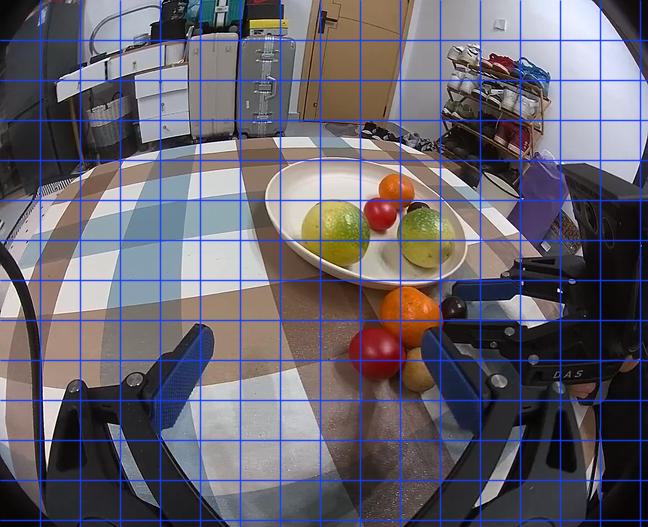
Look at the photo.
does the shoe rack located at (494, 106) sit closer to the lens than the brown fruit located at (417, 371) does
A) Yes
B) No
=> B
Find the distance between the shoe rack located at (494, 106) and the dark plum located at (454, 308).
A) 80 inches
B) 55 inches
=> A
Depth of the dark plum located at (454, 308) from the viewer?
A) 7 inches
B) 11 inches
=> A
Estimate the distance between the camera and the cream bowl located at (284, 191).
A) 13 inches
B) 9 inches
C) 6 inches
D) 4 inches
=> A
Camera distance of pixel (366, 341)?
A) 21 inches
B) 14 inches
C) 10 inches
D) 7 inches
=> D
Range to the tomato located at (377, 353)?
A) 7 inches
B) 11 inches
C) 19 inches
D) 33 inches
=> A
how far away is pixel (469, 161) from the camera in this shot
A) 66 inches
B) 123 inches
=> A
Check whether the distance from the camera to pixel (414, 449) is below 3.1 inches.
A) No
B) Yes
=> A
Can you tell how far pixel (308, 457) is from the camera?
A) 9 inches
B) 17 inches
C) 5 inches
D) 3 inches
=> C
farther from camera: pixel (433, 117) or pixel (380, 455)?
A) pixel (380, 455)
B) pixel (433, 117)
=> B
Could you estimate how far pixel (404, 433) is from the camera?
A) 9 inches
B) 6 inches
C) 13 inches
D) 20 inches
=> B
